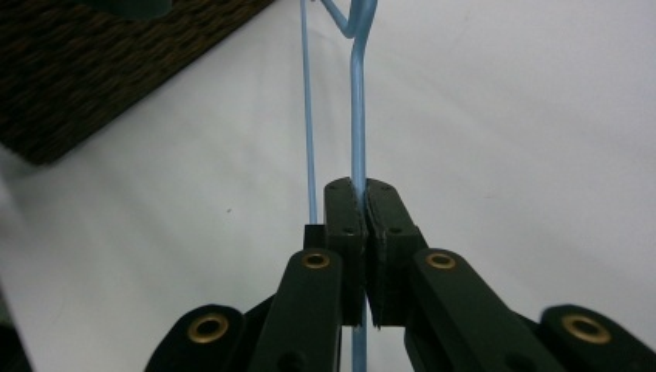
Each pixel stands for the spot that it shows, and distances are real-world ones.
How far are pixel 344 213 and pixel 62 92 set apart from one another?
28.1cm

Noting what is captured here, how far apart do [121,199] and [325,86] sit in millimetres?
182

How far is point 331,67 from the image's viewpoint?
283mm

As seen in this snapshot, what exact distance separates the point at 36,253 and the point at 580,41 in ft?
1.427

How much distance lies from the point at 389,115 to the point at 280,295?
0.686 feet

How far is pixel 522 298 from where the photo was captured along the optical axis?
0.178m

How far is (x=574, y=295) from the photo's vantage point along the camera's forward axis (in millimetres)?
174

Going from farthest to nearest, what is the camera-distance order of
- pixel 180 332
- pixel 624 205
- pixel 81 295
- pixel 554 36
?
pixel 554 36 > pixel 81 295 > pixel 624 205 > pixel 180 332

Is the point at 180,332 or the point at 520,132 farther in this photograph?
the point at 520,132

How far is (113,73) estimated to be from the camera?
27.2cm

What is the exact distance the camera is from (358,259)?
7.9 centimetres

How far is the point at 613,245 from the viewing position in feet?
0.597

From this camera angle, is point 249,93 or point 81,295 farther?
point 249,93

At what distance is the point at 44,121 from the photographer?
10.30 inches

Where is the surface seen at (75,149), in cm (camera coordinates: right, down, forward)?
(-21.9, -3.1, 29.0)

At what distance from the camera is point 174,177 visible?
0.257m

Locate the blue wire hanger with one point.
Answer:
[356,117]

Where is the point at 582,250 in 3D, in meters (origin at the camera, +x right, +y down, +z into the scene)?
(0.140, 0.036, 0.183)
